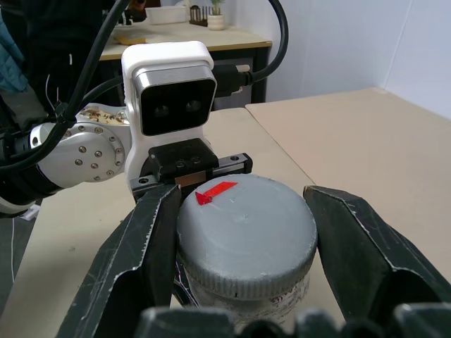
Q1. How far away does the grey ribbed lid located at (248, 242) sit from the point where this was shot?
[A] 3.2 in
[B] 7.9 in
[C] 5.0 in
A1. [A]

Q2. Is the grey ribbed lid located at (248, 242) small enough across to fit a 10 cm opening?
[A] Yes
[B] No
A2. [A]

